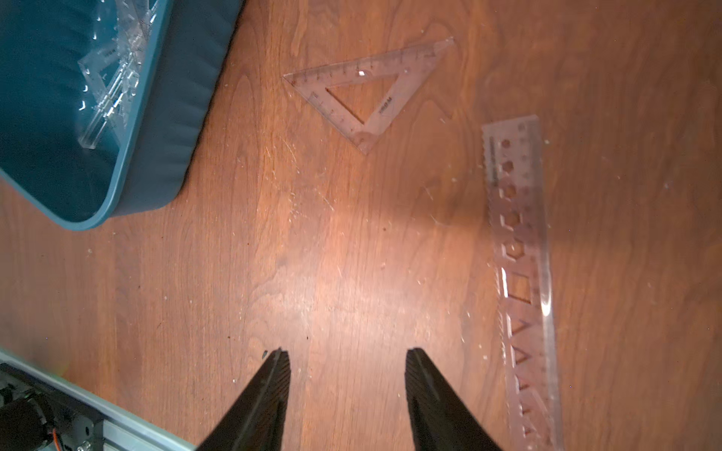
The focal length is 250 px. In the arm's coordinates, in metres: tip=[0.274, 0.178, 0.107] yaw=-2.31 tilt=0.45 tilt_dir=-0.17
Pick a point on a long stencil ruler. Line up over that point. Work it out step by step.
Long stencil ruler: at (512, 138)
Going straight down, the gripper lands at: (386, 282)
Error right in the picture: about 0.078 m
Error up in the picture: about 0.094 m
Picture right, in the arm's axes = (cos(yaw), sin(yaw)) = (cos(-2.31), sin(-2.31)) = (-0.674, -0.739)
Picture up, in the arm's axes = (-sin(yaw), cos(yaw)) = (0.739, -0.674)
Move = error right * picture right + error up * picture up = 0.078 * (-0.674, -0.739) + 0.094 * (0.739, -0.674) = (0.017, -0.121) m
Target = tip + move = (0.274, 0.178) + (0.017, -0.121) = (0.291, 0.057) m
Length of the move = sqrt(0.017^2 + (-0.121)^2) = 0.122 m
Lined up before moving (within 0.02 m)? 0.122 >= 0.02, so no
